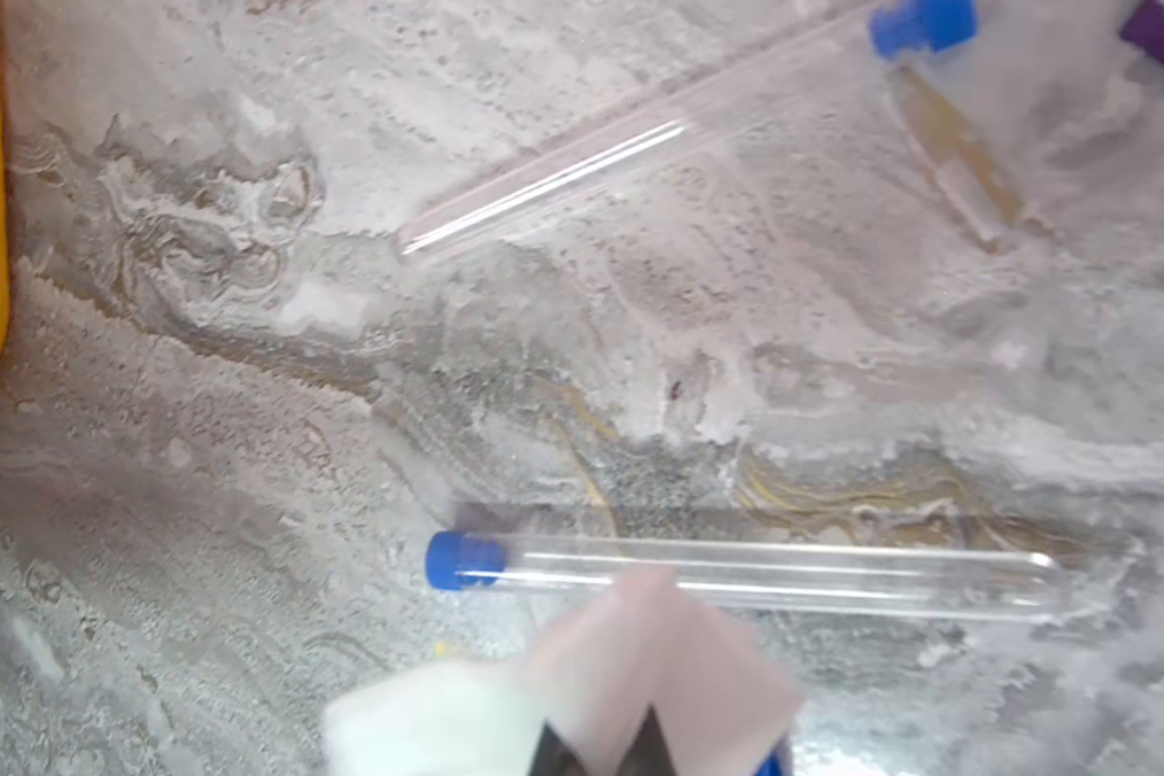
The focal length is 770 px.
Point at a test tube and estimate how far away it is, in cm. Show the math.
Location: (898, 582)
Opposite edges: (425, 564), (1069, 588)
Size in pixels = sqrt((1069 - 425)^2 + (588 - 564)^2) = 644 px
Real size ≈ 16.0 cm
Depth = focal length * real size / size in pixels = 770 * 16.0 / 644 = 19.1 cm
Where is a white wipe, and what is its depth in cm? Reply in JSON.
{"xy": [431, 739], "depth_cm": 11.6}
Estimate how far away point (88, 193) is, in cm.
29.0
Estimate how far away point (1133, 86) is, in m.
0.17
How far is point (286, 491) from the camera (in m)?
0.26
